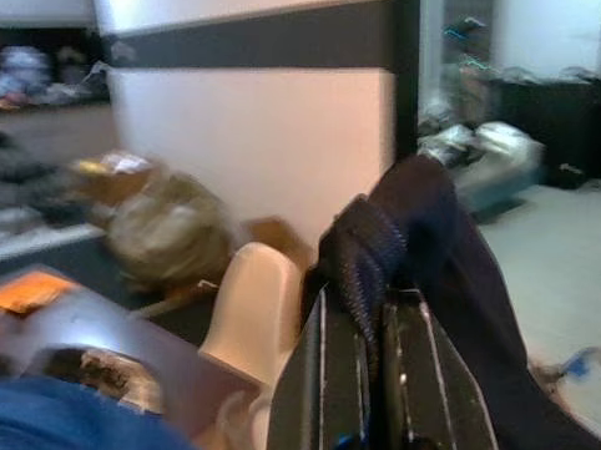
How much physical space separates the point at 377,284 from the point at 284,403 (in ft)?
0.082

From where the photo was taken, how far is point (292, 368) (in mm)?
74

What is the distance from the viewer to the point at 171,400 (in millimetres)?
653

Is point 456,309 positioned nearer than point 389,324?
No

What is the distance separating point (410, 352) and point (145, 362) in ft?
2.367

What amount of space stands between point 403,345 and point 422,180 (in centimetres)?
4.3

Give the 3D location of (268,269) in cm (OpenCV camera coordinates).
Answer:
(-6.1, 8.6, 98.1)

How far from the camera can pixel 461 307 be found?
0.113 meters

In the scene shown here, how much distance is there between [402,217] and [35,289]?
1.004 metres

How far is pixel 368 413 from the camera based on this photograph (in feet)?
0.222

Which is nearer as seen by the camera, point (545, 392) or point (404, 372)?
point (404, 372)

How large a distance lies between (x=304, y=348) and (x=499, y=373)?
0.062 meters

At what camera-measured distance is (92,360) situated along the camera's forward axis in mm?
626

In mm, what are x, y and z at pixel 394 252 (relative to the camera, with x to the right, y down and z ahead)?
(16, 5, 88)

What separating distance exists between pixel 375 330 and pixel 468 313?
0.042m

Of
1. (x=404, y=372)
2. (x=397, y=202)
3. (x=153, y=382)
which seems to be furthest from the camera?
(x=153, y=382)

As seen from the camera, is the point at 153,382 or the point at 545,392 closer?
the point at 545,392

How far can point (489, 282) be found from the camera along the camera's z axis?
117 mm

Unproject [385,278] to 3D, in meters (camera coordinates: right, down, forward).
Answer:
(0.014, 0.009, 0.086)

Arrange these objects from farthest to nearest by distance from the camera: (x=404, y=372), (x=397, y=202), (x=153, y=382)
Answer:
(x=153, y=382) → (x=397, y=202) → (x=404, y=372)

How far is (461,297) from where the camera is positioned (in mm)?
112

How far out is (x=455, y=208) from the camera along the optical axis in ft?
0.359

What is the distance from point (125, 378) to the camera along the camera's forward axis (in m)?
0.610
